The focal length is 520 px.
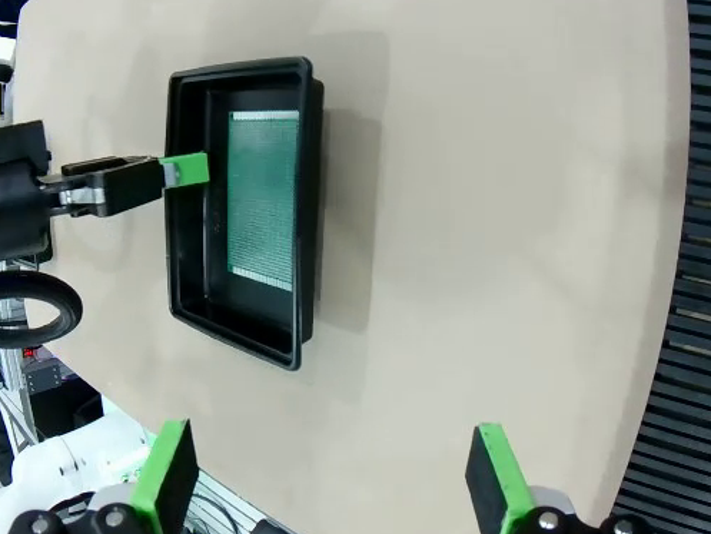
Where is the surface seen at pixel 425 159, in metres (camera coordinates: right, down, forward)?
(0.040, -0.061, 0.285)

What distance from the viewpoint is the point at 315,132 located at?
29.7 cm

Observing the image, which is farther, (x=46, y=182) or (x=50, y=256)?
(x=50, y=256)

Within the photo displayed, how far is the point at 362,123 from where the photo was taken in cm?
30.7

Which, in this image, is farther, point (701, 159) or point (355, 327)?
point (355, 327)

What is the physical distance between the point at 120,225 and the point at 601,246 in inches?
18.35

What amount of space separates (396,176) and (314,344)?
136 mm

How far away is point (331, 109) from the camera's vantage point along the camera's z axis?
319 mm

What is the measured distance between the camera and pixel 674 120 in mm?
199

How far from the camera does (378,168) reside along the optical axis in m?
0.30

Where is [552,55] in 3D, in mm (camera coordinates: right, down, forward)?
(100, -106, 229)

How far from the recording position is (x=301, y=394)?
14.87 inches

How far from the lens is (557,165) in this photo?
239 mm

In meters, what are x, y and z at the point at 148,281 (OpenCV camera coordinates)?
(-0.210, 0.013, 0.491)

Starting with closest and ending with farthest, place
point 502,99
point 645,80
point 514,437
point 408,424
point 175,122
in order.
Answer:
1. point 645,80
2. point 502,99
3. point 514,437
4. point 408,424
5. point 175,122

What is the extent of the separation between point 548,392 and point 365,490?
0.17 metres

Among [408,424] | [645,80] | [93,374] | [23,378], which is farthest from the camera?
[23,378]

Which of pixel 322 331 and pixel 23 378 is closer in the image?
pixel 322 331

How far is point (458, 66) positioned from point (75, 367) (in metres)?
0.68

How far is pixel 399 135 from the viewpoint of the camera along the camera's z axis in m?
0.29

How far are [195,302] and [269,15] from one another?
228 mm

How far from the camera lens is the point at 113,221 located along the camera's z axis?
0.52m

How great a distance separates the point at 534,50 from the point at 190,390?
417 mm
